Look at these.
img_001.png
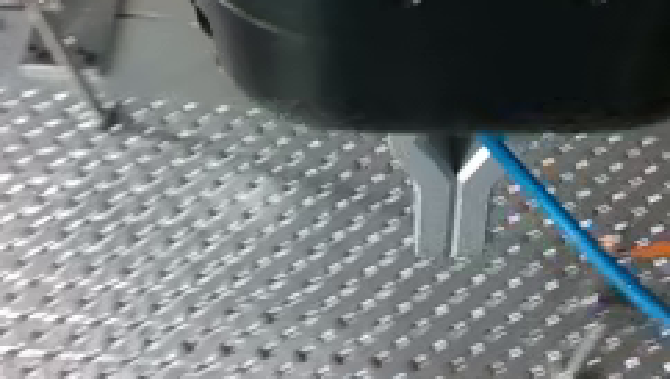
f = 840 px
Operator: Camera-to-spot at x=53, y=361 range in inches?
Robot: About 17.8 inches
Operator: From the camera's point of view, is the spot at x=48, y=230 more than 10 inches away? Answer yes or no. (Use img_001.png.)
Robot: Yes
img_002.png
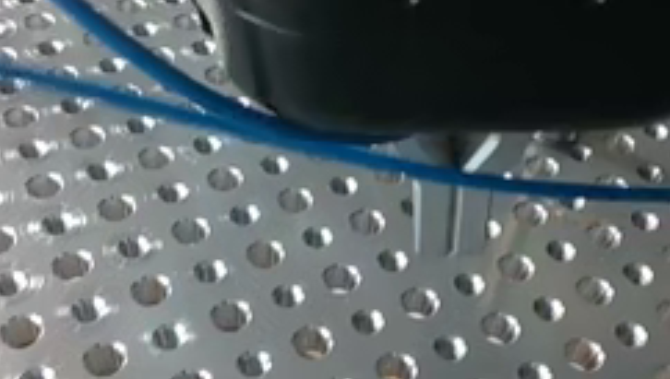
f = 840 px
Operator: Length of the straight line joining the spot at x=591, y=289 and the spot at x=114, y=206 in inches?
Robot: About 4.8 inches
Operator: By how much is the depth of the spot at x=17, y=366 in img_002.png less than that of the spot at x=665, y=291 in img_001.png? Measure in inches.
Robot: 10.5 inches
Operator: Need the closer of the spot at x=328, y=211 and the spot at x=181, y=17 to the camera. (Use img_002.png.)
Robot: The spot at x=328, y=211
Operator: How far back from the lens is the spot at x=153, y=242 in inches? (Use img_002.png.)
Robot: About 8.2 inches
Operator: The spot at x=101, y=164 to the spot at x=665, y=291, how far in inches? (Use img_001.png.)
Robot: About 13.1 inches
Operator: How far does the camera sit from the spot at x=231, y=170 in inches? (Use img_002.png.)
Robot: About 9.0 inches
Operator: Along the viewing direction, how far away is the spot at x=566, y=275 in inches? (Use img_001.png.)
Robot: About 18.1 inches
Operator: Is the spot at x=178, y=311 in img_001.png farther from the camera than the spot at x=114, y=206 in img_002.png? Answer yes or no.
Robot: Yes
